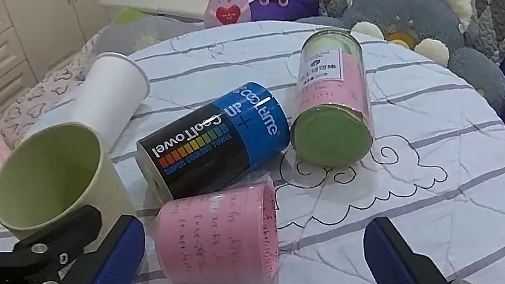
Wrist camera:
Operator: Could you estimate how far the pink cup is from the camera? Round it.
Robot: 0.18 meters
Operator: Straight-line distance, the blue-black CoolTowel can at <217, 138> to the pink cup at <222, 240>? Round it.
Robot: 0.08 meters
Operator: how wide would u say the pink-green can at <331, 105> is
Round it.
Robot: 0.06 meters
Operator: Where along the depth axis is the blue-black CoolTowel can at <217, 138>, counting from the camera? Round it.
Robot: 0.23 meters
